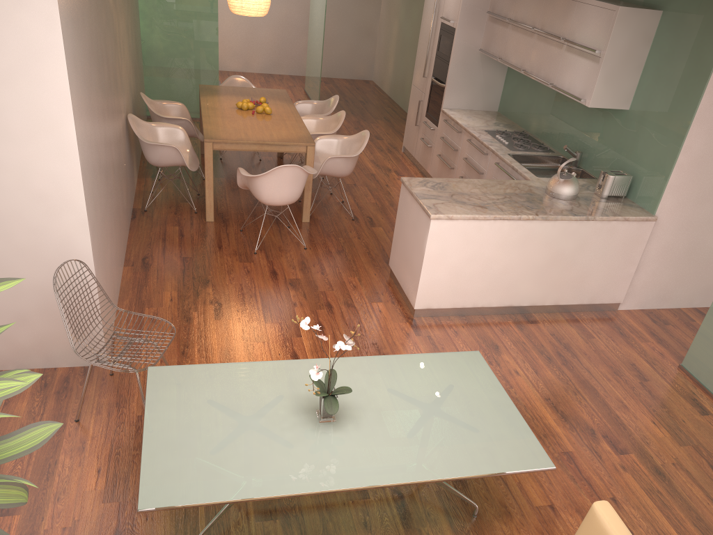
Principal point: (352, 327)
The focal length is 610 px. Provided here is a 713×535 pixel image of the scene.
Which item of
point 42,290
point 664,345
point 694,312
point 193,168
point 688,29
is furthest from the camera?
point 193,168

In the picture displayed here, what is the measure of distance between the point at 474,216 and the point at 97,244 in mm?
2588

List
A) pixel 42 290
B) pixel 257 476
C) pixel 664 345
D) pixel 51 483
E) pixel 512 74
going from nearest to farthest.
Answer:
pixel 257 476, pixel 51 483, pixel 42 290, pixel 664 345, pixel 512 74

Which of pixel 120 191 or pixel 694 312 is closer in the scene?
pixel 120 191

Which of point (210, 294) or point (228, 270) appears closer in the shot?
point (210, 294)

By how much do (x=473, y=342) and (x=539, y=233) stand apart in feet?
3.23

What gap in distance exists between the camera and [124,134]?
562 centimetres

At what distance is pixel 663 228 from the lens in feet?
16.5

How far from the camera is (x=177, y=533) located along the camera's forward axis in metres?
3.01

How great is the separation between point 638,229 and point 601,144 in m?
1.04

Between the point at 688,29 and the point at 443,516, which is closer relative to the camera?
the point at 443,516

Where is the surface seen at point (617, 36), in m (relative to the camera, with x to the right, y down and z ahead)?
(2.07, -2.26, 4.78)

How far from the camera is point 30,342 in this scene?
3.81 meters

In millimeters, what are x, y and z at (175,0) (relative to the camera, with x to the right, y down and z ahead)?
(-2280, -4216, 7930)

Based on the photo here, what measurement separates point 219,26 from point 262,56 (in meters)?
0.91

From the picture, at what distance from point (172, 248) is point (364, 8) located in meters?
8.27

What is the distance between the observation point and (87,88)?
3624mm

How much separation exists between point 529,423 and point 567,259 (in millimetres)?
1602

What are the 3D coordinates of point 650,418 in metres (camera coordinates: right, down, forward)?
(2.03, 0.62, 4.18)

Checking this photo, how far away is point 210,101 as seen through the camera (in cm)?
666

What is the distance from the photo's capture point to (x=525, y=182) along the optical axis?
526 cm

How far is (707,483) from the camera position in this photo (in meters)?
3.72

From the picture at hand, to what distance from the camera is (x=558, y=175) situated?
194 inches
